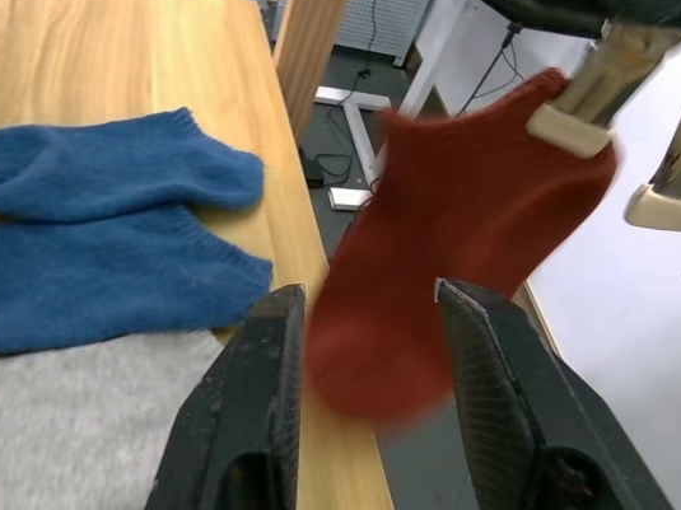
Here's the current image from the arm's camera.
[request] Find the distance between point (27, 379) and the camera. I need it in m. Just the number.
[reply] 0.225
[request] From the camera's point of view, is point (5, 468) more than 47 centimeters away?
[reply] no
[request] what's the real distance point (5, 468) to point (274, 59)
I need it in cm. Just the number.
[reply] 40.2
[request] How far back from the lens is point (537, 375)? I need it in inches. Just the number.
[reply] 2.6
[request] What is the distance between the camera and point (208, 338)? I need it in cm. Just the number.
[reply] 26.4
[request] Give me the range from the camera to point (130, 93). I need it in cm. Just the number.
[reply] 38.3
